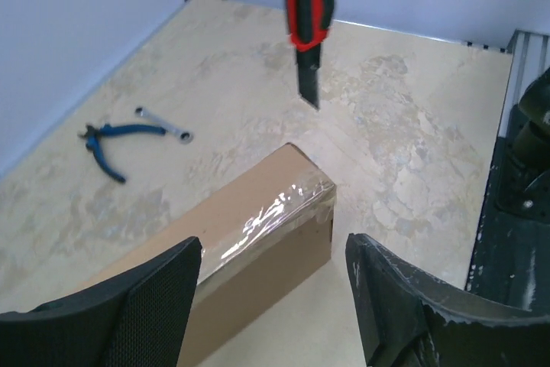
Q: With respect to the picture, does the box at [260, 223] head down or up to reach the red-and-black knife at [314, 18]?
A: up
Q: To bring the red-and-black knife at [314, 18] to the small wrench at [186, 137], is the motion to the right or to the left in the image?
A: left
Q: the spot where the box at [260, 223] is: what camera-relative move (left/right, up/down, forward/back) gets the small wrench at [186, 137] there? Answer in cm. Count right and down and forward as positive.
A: 15.6, 11.0, -29.8
